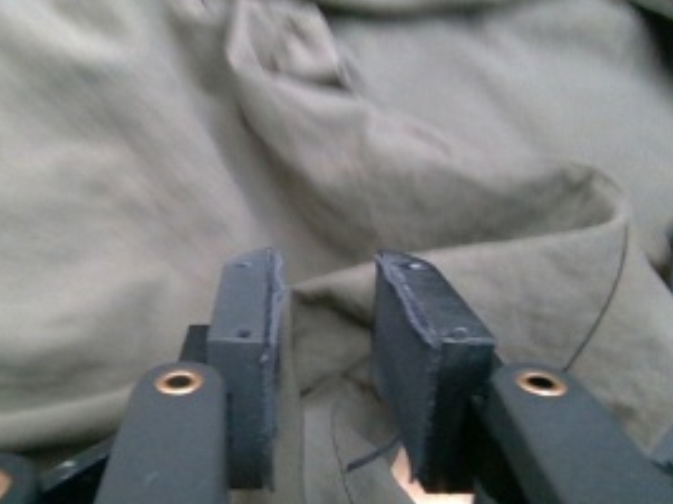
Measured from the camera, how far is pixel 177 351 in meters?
0.134

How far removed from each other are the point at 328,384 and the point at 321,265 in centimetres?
4.0

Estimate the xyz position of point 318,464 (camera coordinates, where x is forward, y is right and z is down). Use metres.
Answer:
(0.127, -0.004, 0.050)

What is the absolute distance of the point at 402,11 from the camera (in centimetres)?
24.8

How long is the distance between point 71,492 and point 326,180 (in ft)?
0.408

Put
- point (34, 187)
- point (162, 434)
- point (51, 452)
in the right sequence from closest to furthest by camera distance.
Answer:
point (162, 434)
point (51, 452)
point (34, 187)

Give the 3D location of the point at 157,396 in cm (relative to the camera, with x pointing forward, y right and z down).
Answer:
(6.6, -2.2, 1.8)

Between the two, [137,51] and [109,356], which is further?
[137,51]

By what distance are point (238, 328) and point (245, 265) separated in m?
0.020

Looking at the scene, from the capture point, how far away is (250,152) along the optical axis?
0.593 ft

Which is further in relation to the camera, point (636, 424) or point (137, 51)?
point (137, 51)

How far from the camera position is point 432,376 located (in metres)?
0.076

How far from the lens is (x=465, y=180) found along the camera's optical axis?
0.172 m

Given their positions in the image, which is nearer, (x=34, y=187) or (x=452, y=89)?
(x=34, y=187)

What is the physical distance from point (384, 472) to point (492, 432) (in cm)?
6.9

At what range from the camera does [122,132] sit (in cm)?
16.7

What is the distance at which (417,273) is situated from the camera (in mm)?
95

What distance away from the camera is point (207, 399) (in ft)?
0.215

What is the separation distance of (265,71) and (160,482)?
0.522 ft

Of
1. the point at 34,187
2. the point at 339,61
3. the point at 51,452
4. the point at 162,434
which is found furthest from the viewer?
the point at 339,61

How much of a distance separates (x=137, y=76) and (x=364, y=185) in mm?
82

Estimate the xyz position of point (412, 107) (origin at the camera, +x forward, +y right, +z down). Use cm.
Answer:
(22.4, 2.9, -5.8)

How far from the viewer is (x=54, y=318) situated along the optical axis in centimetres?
12.1
